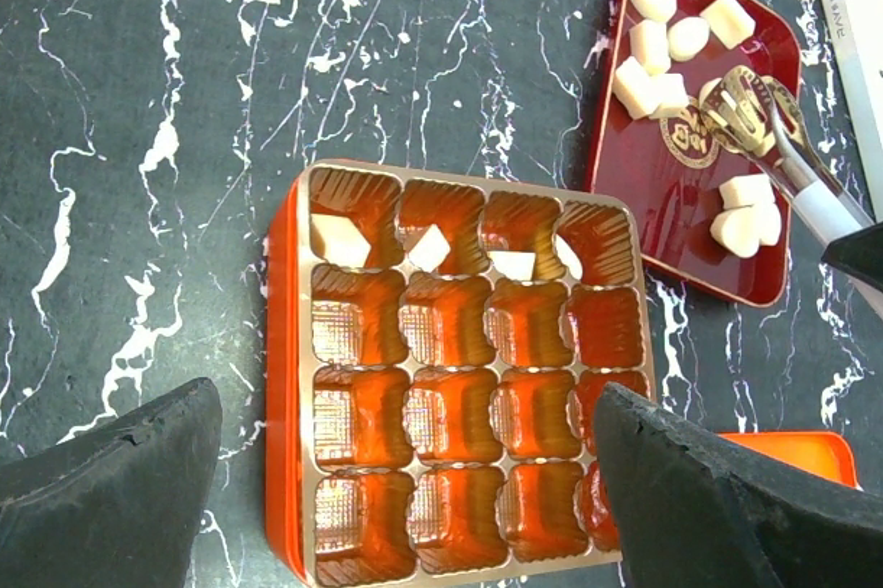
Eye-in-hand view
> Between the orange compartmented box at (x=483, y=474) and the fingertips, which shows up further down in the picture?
the orange compartmented box at (x=483, y=474)
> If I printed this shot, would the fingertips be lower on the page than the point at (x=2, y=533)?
no
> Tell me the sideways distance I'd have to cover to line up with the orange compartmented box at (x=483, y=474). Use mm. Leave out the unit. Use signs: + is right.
34
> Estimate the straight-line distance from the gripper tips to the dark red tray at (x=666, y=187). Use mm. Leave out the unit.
343
